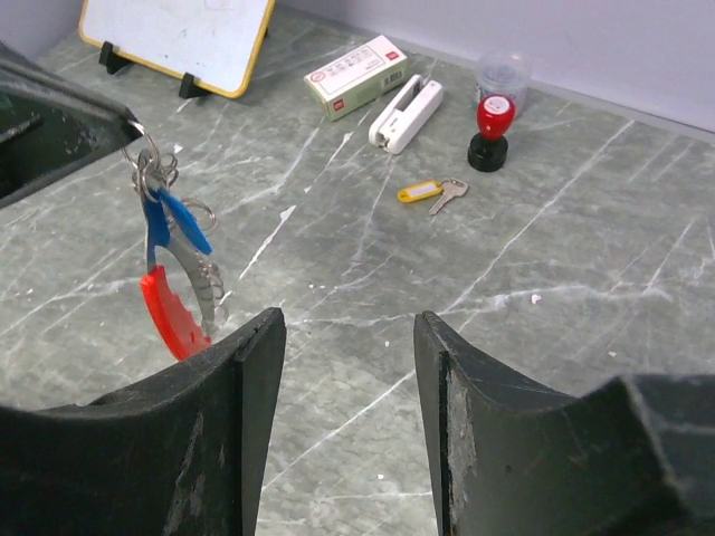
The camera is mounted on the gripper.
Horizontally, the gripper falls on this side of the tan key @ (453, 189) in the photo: left
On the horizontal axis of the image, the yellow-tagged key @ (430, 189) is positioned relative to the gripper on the right.
